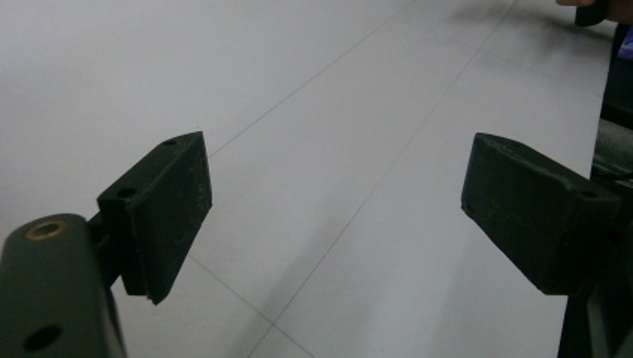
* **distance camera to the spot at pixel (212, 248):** 158 millimeters
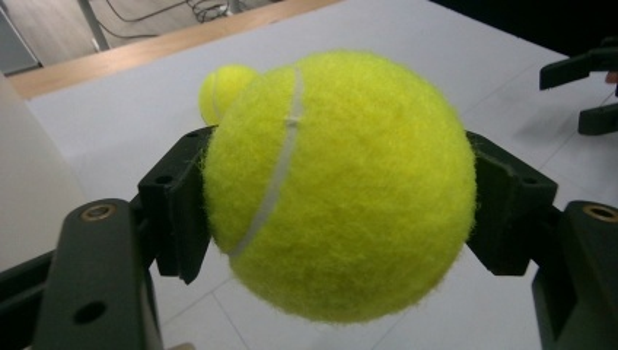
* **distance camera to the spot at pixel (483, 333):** 202 millimeters
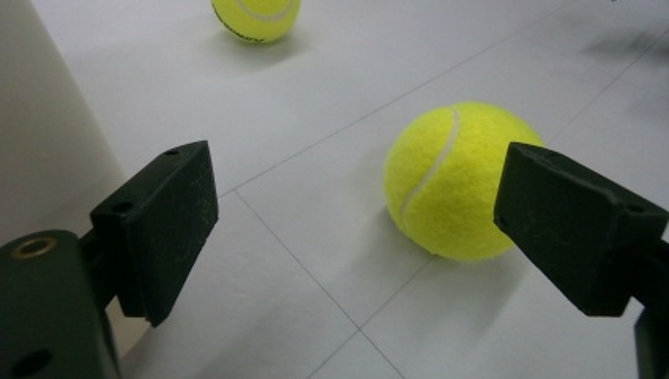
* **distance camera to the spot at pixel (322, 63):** 258 millimeters
